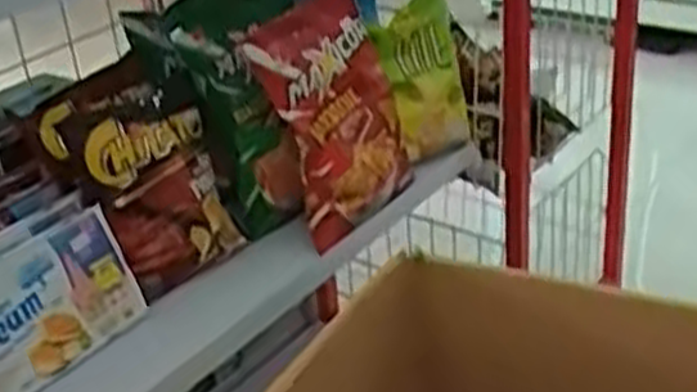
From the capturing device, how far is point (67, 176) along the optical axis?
104.0 centimetres

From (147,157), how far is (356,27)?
273mm

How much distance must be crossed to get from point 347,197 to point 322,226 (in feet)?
0.142

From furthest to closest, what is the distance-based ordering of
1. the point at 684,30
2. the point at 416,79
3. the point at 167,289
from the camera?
the point at 684,30 → the point at 416,79 → the point at 167,289

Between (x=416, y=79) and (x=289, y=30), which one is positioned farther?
(x=416, y=79)

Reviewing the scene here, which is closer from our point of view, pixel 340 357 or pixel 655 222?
pixel 340 357

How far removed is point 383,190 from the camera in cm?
110.3

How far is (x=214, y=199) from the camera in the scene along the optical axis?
1067 millimetres

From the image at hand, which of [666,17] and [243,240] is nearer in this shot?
[243,240]

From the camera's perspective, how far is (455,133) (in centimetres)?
123.0

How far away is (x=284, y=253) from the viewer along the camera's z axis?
3.513 ft

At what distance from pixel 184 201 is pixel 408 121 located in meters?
0.291

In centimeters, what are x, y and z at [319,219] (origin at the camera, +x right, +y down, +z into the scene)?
(-3.2, 2.5, 108.2)

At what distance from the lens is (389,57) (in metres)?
1.193

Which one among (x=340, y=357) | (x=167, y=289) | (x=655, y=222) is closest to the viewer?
(x=340, y=357)

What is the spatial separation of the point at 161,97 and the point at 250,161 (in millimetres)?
125

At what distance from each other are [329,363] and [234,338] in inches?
11.67

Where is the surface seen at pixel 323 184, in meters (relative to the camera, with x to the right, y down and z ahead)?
(-0.027, -0.013, 1.070)

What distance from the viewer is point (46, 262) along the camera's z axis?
0.941 meters

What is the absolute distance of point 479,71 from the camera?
4.786ft

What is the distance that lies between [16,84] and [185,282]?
1.225 ft

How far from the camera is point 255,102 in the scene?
1.095 m

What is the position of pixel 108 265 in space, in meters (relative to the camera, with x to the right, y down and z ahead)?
(-0.238, 0.069, 0.976)
